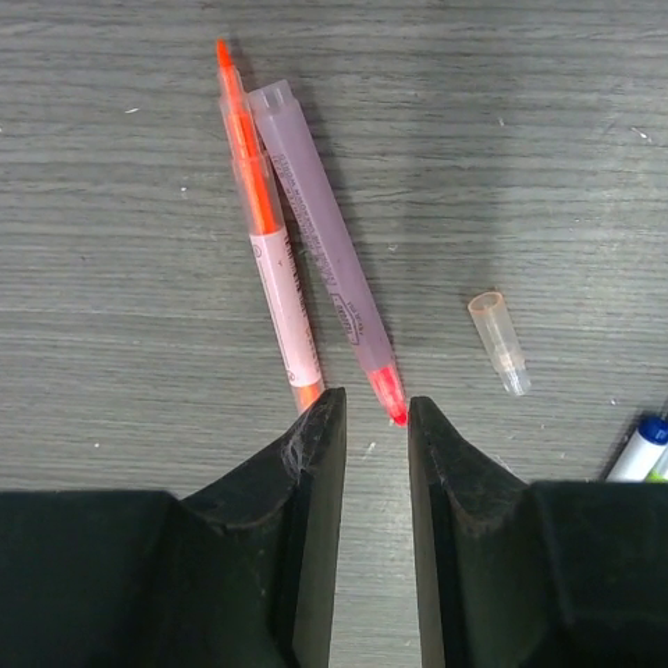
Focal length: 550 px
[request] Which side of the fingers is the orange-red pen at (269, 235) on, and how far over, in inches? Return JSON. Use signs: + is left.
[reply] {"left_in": 1}
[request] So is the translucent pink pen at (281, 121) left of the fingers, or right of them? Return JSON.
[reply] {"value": "left"}
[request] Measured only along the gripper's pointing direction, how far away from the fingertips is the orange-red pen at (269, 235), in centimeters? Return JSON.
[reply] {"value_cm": 3}
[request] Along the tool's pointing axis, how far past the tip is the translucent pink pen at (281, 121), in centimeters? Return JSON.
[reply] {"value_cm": 4}
